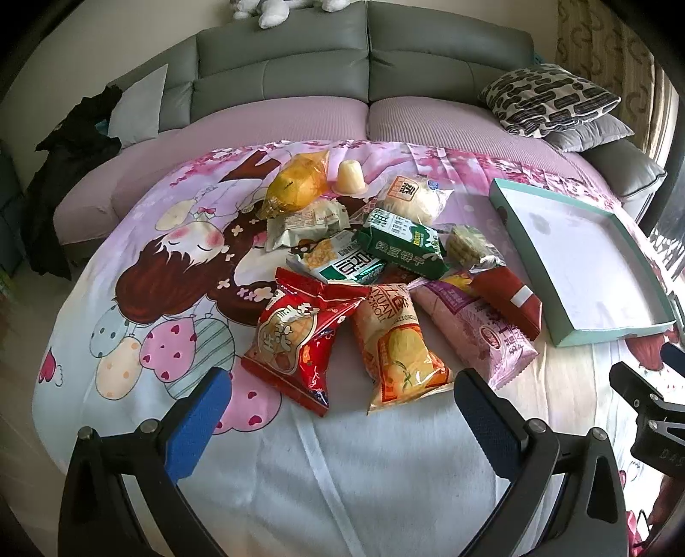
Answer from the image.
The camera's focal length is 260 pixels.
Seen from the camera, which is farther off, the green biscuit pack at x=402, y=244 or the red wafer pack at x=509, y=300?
The green biscuit pack
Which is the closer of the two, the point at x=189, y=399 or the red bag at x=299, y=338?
The point at x=189, y=399
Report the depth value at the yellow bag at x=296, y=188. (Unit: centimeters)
About 23.3 centimeters
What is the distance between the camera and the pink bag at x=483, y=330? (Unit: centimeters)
About 15.0 centimeters
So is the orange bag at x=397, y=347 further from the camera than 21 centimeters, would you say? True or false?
False
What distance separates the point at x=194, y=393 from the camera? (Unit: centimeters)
About 8.2 centimeters
